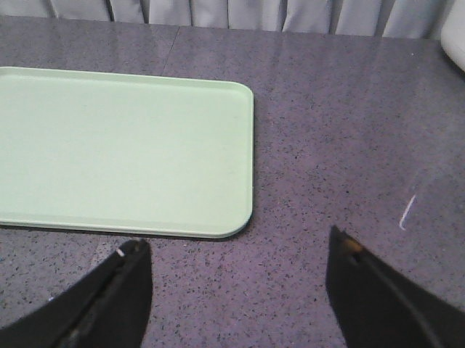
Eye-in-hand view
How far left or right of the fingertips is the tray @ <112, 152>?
The sideways correction needed to align the end effector with the tray @ <112, 152> is 13.5 cm to the left.
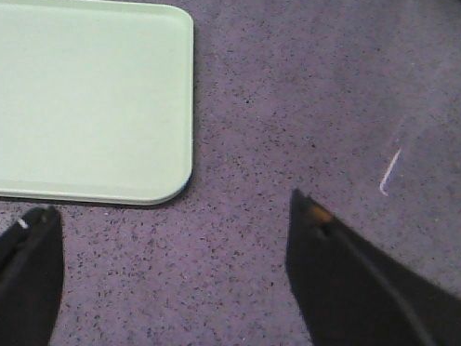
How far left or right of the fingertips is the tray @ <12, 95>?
The sideways correction needed to align the end effector with the tray @ <12, 95> is 13.6 cm to the left.
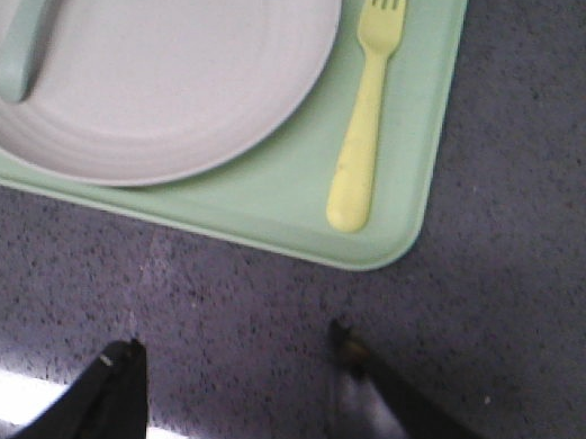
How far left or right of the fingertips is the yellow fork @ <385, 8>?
The sideways correction needed to align the end effector with the yellow fork @ <385, 8> is 8.9 cm to the right.
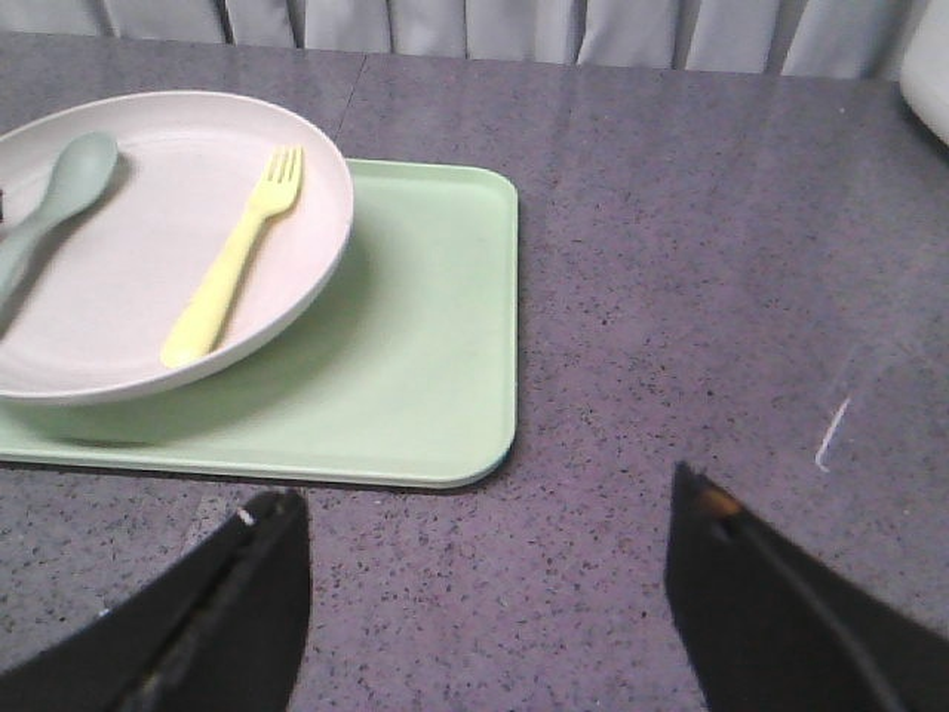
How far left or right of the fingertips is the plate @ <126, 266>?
The sideways correction needed to align the end effector with the plate @ <126, 266> is 20.1 cm to the left.
